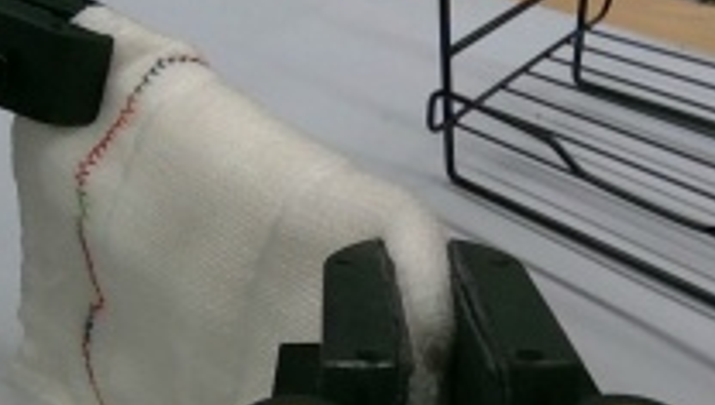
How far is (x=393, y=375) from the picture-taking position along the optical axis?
7.2 cm

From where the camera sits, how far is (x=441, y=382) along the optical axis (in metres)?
0.094

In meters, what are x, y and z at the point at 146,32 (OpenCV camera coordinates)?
(-0.050, -0.040, 0.178)

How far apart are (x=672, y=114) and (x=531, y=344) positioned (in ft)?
1.090

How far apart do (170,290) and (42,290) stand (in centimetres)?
5.7

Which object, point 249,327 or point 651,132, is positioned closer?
point 249,327

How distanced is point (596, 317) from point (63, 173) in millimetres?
194

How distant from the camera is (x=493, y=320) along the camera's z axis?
0.270 feet

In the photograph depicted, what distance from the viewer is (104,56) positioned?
17.1 centimetres

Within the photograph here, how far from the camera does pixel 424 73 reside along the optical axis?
429 millimetres

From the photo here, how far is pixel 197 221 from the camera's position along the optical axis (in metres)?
0.147

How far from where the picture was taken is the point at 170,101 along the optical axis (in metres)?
0.167

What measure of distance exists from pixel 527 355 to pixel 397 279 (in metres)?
0.027

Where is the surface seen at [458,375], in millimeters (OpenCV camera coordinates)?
(12, 21, 91)

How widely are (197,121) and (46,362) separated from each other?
9.4 centimetres

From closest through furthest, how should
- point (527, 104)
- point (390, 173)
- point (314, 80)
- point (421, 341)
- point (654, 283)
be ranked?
point (421, 341) → point (654, 283) → point (390, 173) → point (527, 104) → point (314, 80)

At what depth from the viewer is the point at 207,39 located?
0.490 m

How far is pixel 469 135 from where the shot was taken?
377 millimetres

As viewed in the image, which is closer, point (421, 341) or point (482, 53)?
point (421, 341)

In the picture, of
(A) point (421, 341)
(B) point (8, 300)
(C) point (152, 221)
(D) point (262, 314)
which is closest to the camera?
(A) point (421, 341)

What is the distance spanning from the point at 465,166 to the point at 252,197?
0.239m

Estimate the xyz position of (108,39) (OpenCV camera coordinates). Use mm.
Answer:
(-56, -37, 171)

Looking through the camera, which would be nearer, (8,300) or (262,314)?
(262,314)
